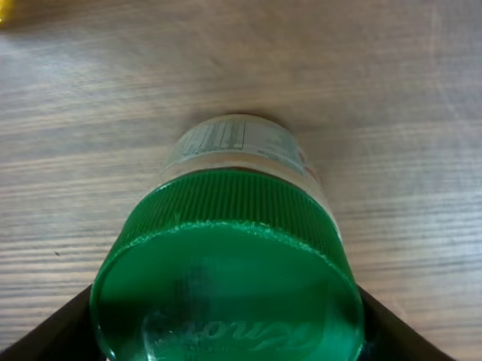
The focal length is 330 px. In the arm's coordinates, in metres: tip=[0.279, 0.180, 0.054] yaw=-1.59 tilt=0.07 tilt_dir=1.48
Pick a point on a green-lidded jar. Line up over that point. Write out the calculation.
Green-lidded jar: pixel (224, 284)
Spot straight below the gripper: (237, 195)
Offset right in the image ≈ 0.002 m
Offset up in the image ≈ 0.021 m, ignoring height (the point only appears below the landing spot because of the viewpoint)
Image right, in the arm's axes = (cos(yaw), sin(yaw)) = (cos(-1.59), sin(-1.59)) = (-0.019, -1.000)
Image up, in the arm's axes = (-sin(yaw), cos(yaw)) = (1.000, -0.019)
Move = offset right × image right + offset up × image up = 0.002 × (-0.019, -1.000) + 0.021 × (1.000, -0.019) = (0.021, -0.002) m
Goal = tip + move = (0.279, 0.180) + (0.021, -0.002) = (0.300, 0.178) m
Length of the move = √(0.021² + (-0.002)²) = 0.021 m
Lined up before moving (within 0.02 m)? 0.021 ≥ 0.02, so no
